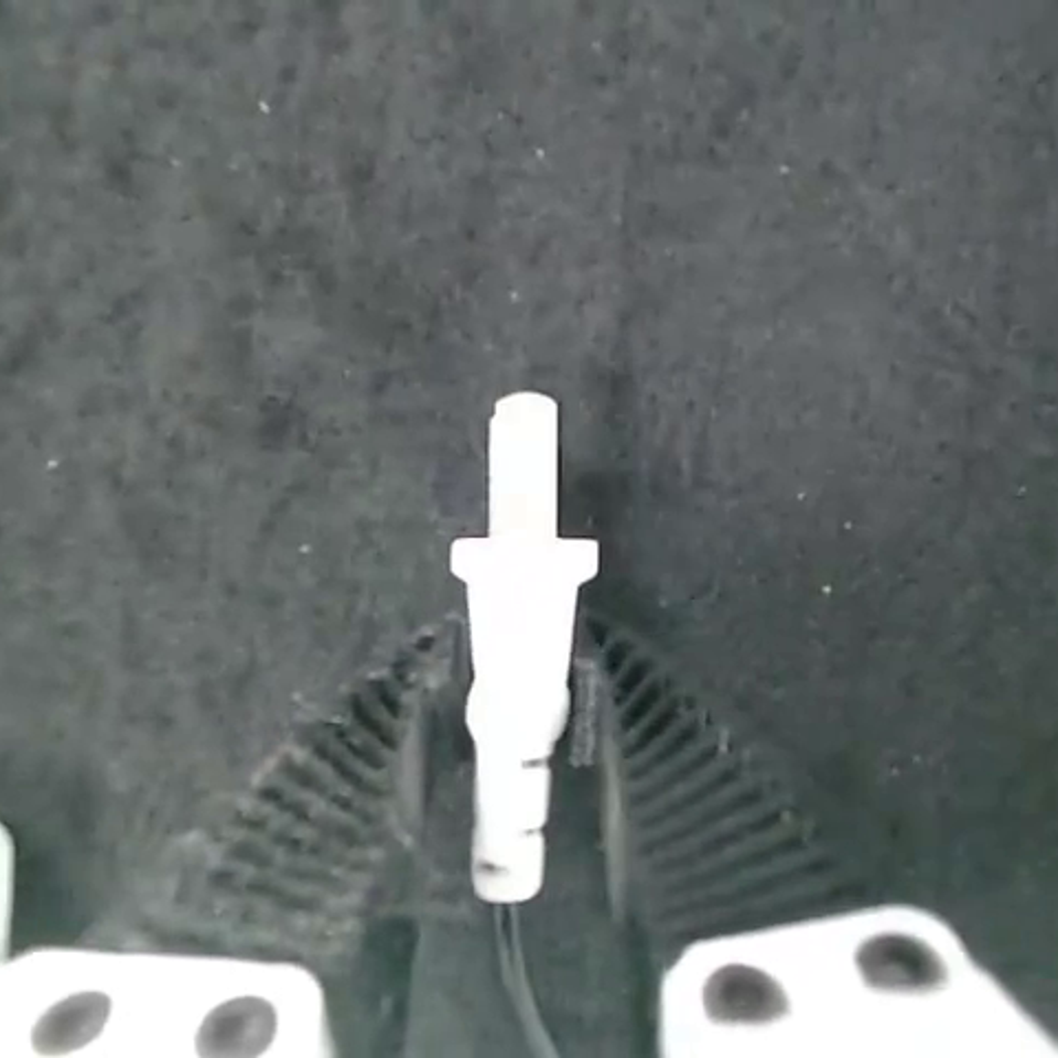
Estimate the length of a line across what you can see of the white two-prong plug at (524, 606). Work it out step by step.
True size ≈ 5.8 cm
Edges: (524, 393), (524, 900)
Apparent size = 900 - 393 = 507 px
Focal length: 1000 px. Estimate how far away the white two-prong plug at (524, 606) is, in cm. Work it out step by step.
Distance from the camera = focal length · true size / apparent size = 1000 · 5.8 / 507 = 11.4 cm
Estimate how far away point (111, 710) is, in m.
0.123
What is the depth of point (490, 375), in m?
0.119
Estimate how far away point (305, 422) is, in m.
0.119
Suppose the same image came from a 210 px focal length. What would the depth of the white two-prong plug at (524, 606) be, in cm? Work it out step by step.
Distance from the camera = focal length · true size / apparent size = 210 · 5.8 / 507 = 2.4 cm
